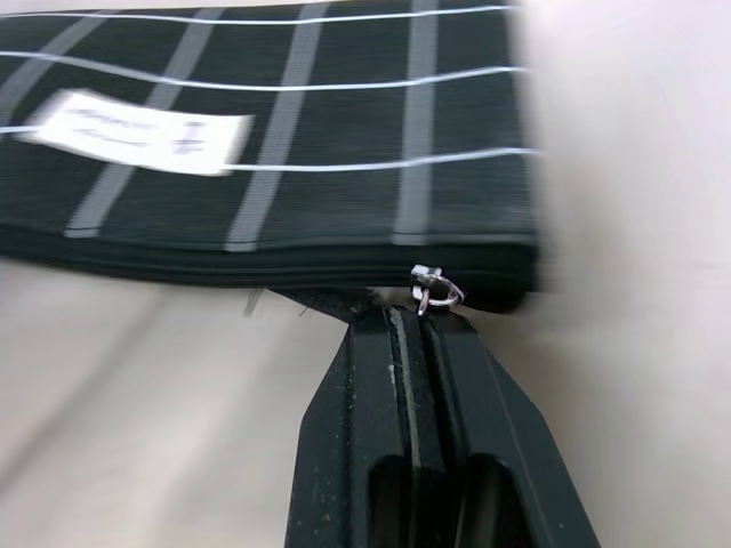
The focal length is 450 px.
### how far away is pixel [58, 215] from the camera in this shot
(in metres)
Around 0.104 metres.

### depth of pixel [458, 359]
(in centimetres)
Around 6.8 centimetres.

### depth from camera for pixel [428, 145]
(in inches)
Around 4.3 inches.

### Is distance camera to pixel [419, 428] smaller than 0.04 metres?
No.

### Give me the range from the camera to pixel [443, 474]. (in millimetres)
Around 59 millimetres.

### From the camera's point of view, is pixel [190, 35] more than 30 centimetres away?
No.

